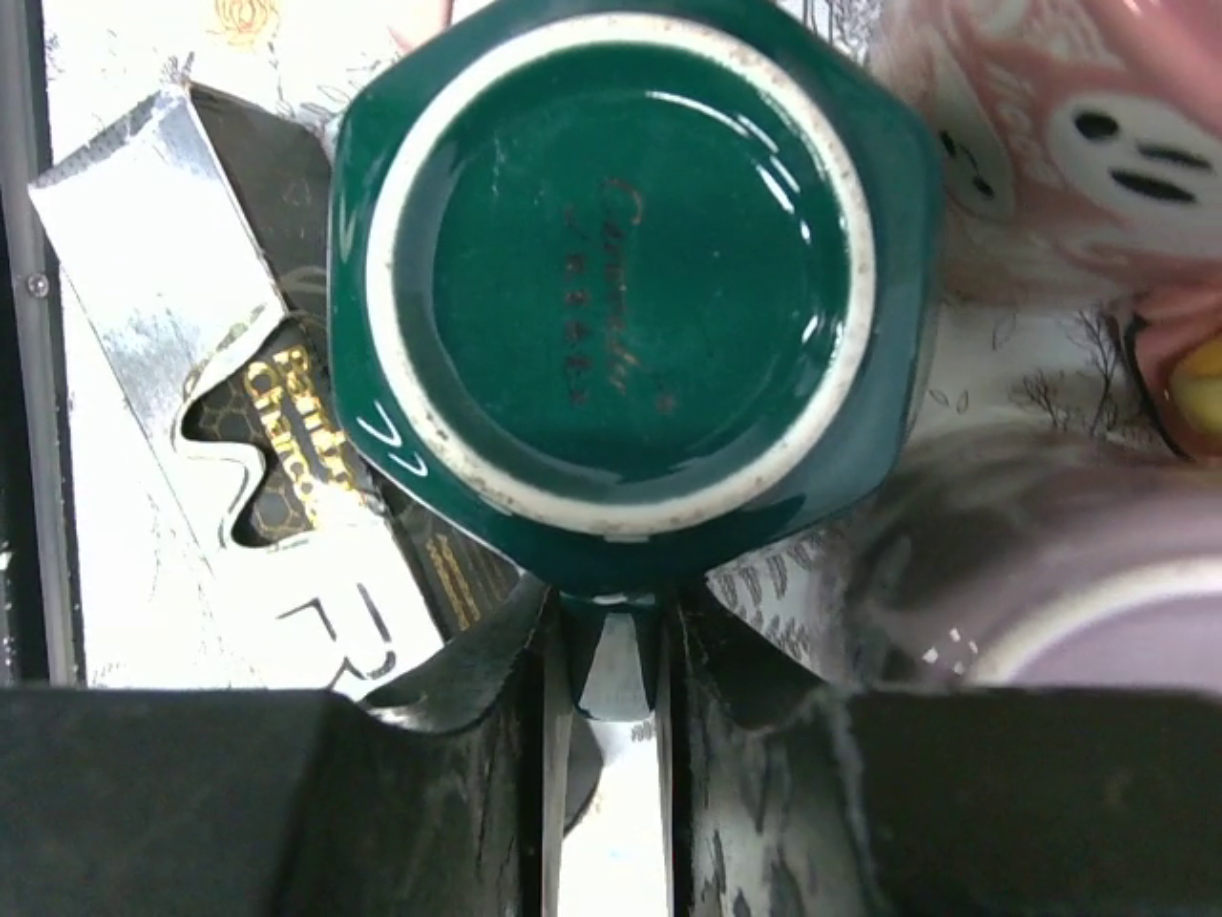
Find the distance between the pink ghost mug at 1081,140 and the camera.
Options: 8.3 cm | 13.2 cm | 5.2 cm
8.3 cm

